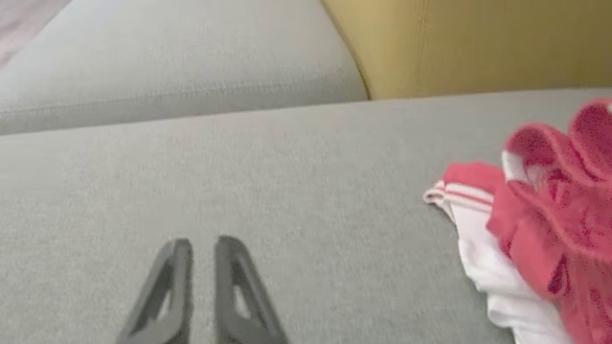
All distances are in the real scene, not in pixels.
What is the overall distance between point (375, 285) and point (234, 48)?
512 mm

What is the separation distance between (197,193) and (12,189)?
15.4 cm

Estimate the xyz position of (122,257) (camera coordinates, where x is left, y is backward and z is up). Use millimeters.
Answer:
(110, -296, -52)

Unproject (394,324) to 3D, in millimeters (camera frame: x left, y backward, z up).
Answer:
(-43, -262, -75)

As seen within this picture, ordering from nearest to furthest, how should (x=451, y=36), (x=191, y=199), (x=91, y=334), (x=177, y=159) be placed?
(x=91, y=334) < (x=191, y=199) < (x=177, y=159) < (x=451, y=36)

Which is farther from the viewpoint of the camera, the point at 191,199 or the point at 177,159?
the point at 177,159

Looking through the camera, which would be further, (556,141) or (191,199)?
(191,199)

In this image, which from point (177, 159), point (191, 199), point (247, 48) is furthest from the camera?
point (247, 48)

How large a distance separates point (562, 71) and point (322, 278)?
0.469 metres

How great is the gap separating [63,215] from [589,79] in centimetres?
58.1

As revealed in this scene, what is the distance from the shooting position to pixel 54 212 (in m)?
0.339

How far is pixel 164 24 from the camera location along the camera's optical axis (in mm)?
790

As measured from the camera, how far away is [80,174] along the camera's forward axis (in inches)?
15.32

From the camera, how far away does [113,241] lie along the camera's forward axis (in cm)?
31.0

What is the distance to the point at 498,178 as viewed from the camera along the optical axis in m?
0.343

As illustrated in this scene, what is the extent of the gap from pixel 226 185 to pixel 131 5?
69.7 cm

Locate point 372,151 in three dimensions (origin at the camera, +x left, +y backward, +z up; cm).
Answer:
(-4.8, -40.9, 1.5)

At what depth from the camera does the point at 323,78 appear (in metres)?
0.694

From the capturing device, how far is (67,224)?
0.327 m

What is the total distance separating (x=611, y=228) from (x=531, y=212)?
0.042 metres

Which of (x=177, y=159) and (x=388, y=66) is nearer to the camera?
(x=177, y=159)

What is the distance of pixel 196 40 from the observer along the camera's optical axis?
737mm

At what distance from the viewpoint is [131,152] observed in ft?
1.385
